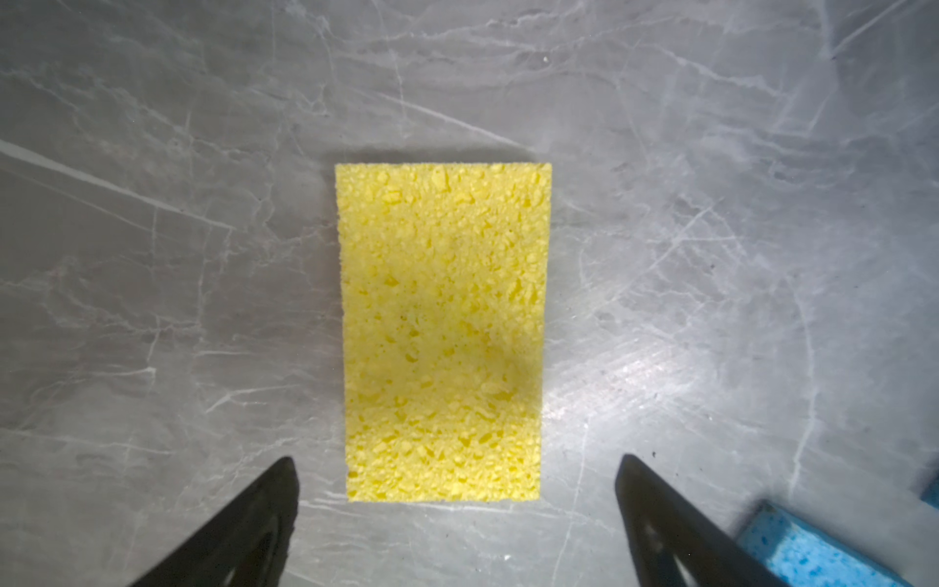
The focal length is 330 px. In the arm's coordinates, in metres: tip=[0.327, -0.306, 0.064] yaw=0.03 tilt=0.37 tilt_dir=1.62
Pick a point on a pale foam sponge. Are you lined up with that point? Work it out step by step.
Pale foam sponge: pixel (441, 229)
Where the gripper would land: (459, 423)
Error right in the picture ≈ -0.006 m
Error up in the picture ≈ 0.068 m
Picture right, in the arm's axes = (cos(yaw), sin(yaw)) = (cos(0.03), sin(0.03)) = (1.000, 0.030)
Picture up, in the arm's axes = (-sin(yaw), cos(yaw)) = (-0.030, 1.000)
Move = error right × picture right + error up × picture up = -0.006 × (1.000, 0.030) + 0.068 × (-0.030, 1.000) = (-0.008, 0.068) m
Target = tip + move = (0.327, -0.306) + (-0.008, 0.068) = (0.319, -0.238) m
Length of the move = √((-0.008)² + 0.068²) = 0.068 m
Lined up (within 0.02 m)? 0.068 ≥ 0.02, so no
